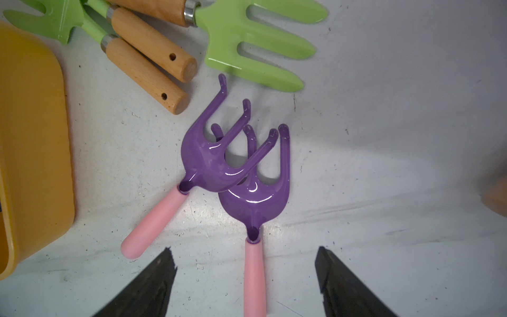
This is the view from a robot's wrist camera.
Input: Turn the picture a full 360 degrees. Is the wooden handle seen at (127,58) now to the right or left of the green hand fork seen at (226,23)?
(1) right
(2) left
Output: 2
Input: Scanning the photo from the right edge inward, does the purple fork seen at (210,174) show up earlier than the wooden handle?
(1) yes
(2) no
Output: 1
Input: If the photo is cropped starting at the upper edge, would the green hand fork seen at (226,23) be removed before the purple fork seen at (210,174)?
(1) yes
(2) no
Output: 1
